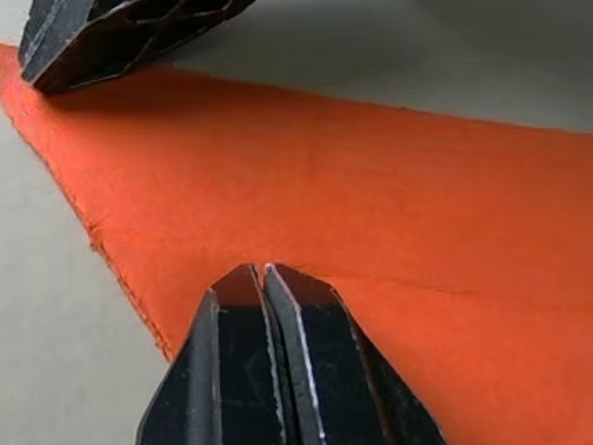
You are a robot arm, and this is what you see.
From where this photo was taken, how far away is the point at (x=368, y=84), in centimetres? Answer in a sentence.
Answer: The distance between the lens and the point at (x=368, y=84) is 12.2cm.
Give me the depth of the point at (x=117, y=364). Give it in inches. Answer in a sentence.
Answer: Looking through the camera, the point at (x=117, y=364) is about 3.6in away.
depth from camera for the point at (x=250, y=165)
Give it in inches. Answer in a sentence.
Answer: The point at (x=250, y=165) is at a depth of 4.5in.
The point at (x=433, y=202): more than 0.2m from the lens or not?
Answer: No.
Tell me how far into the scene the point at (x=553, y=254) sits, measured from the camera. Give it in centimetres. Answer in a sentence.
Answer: Looking through the camera, the point at (x=553, y=254) is about 10.7cm away.
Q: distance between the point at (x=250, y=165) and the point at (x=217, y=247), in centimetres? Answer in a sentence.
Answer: The segment joining the point at (x=250, y=165) and the point at (x=217, y=247) has a length of 1.7cm.
